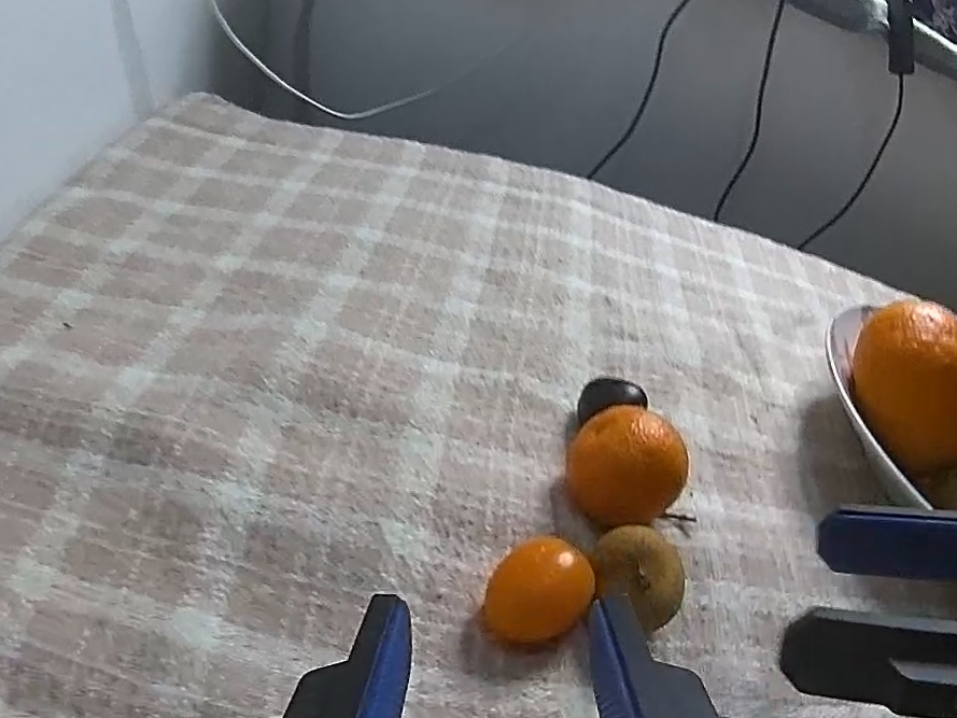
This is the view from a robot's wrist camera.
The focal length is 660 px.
Question: Judging by the image, how wide do you think the mandarin is?
Answer: Around 38 mm.

Question: If I'm looking through this camera, how far away is the checked cloth?
Answer: Around 194 mm.

Question: Please tell me whether the brown-green fruit or the white bowl is farther from the camera.
Answer: The white bowl.

